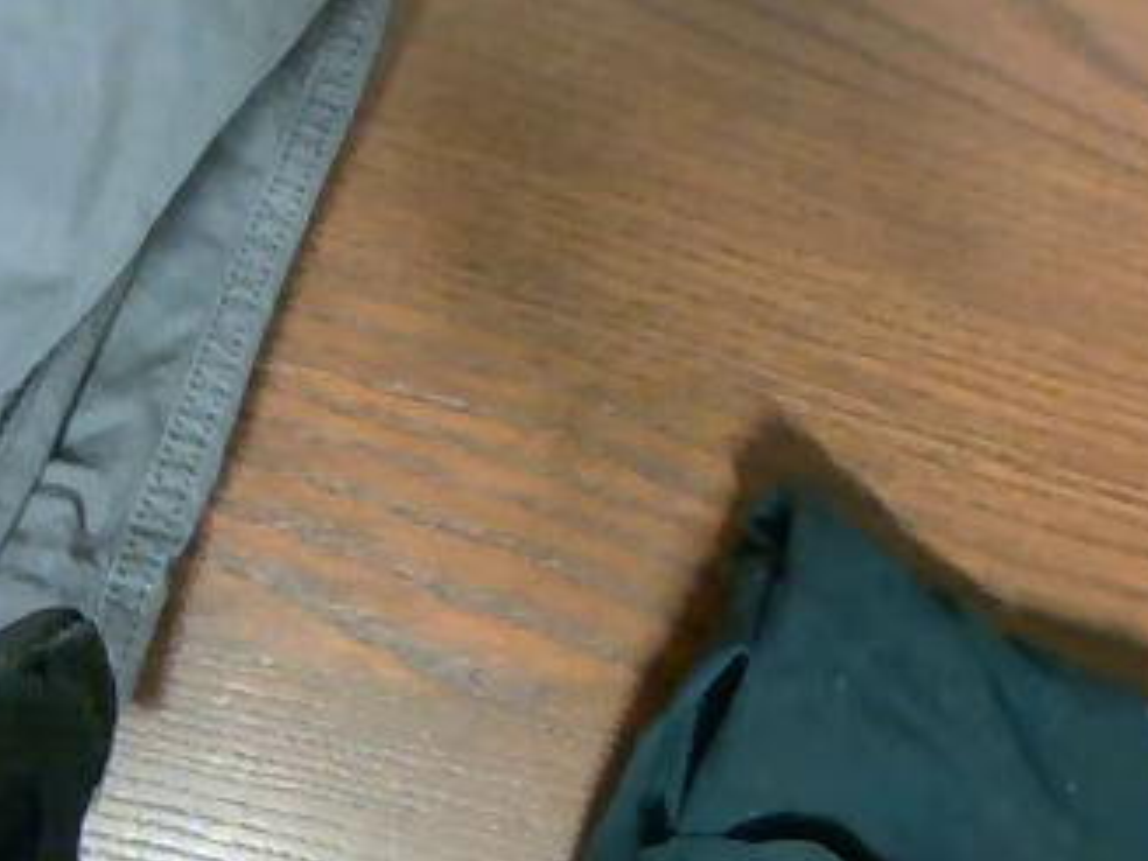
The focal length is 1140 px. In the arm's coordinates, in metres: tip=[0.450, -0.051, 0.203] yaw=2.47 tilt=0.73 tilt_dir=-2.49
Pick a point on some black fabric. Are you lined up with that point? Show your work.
Black fabric: pixel (883, 754)
Where the gripper would land if it went straight down: (468, 584)
Offset right in the image ≈ 0.112 m
Offset up in the image ≈ -0.043 m
Image right, in the arm's axes = (cos(yaw), sin(yaw)) = (cos(2.47), sin(2.47)) = (-0.783, 0.622)
Image up, in the arm's axes = (-sin(yaw), cos(yaw)) = (-0.622, -0.783)
Move = offset right × image right + offset up × image up = 0.112 × (-0.783, 0.622) + (-0.043) × (-0.622, -0.783) = (-0.061, 0.103) m
Target = tip + move = (0.450, -0.051) + (-0.061, 0.103) = (0.389, 0.052) m
Length of the move = √((-0.061)² + 0.103²) = 0.120 m
Lined up (within 0.02 m)? 0.120 ≥ 0.02, so no
